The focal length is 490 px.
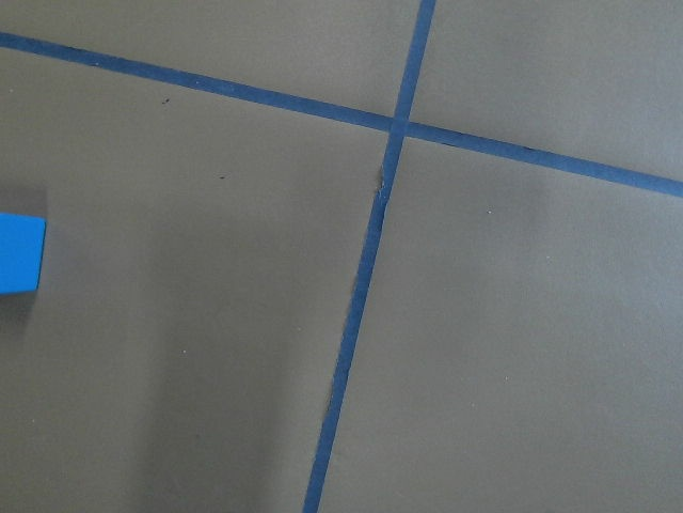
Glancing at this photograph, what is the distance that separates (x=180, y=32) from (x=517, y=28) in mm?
229

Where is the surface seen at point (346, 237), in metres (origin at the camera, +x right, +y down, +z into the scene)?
(0.002, -0.012, 0.338)

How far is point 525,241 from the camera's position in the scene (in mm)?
336

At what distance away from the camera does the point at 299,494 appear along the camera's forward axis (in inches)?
13.41

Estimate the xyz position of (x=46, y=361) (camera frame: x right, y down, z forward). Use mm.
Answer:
(-206, 74, 342)

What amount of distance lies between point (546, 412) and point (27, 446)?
361 mm

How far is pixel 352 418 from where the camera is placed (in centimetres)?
34.0

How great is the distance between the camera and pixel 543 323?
0.34 metres

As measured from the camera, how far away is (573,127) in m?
0.34

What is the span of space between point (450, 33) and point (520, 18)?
1.89 inches

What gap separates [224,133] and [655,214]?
0.30m

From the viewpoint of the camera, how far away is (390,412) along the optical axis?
33.9 centimetres

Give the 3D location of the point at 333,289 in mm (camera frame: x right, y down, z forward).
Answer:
(-6, 23, 339)

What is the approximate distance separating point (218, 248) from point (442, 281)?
0.15 m

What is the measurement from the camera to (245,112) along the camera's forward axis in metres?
0.34

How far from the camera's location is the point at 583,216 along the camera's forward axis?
0.34 m

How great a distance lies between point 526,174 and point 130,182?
10.67 inches

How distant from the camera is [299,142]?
0.34 metres
